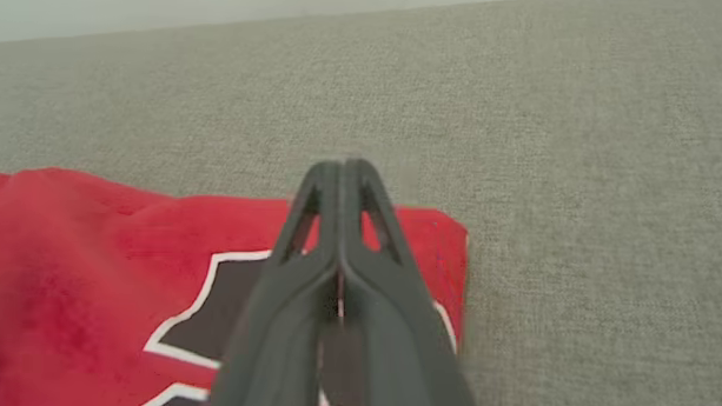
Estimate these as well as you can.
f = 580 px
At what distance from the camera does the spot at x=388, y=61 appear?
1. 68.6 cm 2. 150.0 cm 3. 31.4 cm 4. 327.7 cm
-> 3
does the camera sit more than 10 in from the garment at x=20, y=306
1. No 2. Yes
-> 1
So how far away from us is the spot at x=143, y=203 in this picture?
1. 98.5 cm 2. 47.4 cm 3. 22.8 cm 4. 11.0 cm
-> 3
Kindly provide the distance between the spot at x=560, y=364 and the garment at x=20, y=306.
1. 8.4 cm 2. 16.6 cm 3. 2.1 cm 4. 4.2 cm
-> 2
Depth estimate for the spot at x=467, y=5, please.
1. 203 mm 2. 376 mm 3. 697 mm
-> 2
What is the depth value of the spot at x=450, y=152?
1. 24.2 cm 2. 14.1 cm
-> 1
